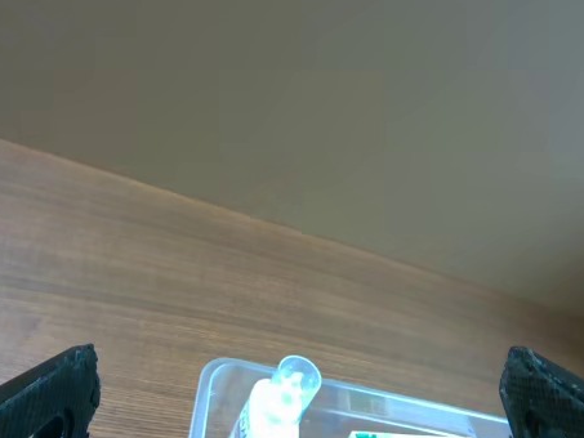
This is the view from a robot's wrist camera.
Query: Estimate the distance between the camera and the spot at (139,92). (in meters) Answer in JSON.
Result: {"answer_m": 0.543}
Query: From where this photo was taken, how far away is the spot at (423,102)? (in meters) Answer in JSON.
Result: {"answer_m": 0.569}
Query: distance camera the spot at (576,84)
(in meters) Answer in JSON.
Result: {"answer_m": 0.562}
Query: Looking at this photo, what's the depth of the spot at (263,174)? (in meters) Answer in JSON.
Result: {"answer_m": 0.621}
Query: What's the camera's distance to the spot at (299,242)? (in meters) Answer in JSON.
Result: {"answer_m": 0.654}
Query: Depth reading at the spot at (151,157)? (in meters) Answer in JSON.
Result: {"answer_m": 0.597}
Query: Would you say the spot at (446,333) lies more than 1 meter from where the camera is? Answer in JSON.
Result: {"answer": false}
